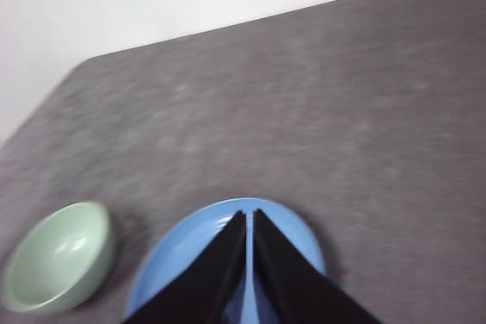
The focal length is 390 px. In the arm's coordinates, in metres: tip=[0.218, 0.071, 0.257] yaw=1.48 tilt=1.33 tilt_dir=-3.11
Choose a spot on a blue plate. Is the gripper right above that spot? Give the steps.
Blue plate: at (181, 255)
Going straight down, the gripper lands: below the image
Error right in the image: about -0.178 m
Error up in the image: about 0.178 m
Image right, in the arm's axes = (cos(yaw), sin(yaw)) = (cos(1.48), sin(1.48)) = (0.091, 0.996)
Image up, in the arm's axes = (-sin(yaw), cos(yaw)) = (-0.996, 0.091)
Move = error right * image right + error up * image up = -0.178 * (0.091, 0.996) + 0.178 * (-0.996, 0.091) = (-0.193, -0.161) m
Goal = tip + move = (0.218, 0.071) + (-0.193, -0.161) = (0.025, -0.090) m
Distance to move = sqrt((-0.193)^2 + (-0.161)^2) = 0.251 m
Lined up (within 0.02 m)? 0.251 >= 0.02, so no
